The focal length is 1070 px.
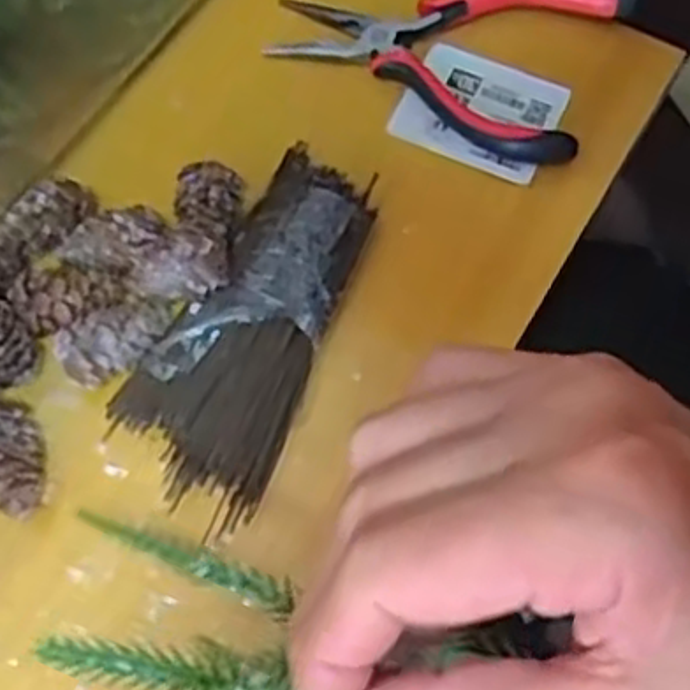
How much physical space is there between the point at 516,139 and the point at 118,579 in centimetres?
20.3

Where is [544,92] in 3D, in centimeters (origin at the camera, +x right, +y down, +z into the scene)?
(7.8, -9.9, 40.8)

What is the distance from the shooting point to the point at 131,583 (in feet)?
1.114

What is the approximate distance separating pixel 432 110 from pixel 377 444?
0.716 ft

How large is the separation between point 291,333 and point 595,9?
0.600 ft

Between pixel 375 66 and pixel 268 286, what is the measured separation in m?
0.108

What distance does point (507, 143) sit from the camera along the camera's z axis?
38.8cm

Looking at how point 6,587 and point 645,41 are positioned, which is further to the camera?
point 645,41

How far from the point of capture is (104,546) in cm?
34.5

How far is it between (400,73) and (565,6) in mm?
74

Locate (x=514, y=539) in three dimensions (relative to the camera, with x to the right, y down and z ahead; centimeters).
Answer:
(2.8, 3.2, 17.5)

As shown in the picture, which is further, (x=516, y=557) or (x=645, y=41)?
(x=645, y=41)

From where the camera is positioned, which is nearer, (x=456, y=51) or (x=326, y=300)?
(x=326, y=300)

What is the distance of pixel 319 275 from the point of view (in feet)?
1.198

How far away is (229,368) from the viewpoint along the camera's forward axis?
1.168 feet

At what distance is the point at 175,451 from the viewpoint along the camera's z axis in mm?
352

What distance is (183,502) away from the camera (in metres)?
0.347

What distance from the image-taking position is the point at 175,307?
1.205 ft

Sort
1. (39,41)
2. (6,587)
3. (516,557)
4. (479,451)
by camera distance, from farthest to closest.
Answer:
(39,41)
(6,587)
(479,451)
(516,557)

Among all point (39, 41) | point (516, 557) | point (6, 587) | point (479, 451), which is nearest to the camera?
point (516, 557)

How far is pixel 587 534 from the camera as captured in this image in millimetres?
171

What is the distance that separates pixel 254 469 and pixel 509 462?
170 mm

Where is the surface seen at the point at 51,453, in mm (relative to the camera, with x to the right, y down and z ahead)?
(-94, 35, 361)
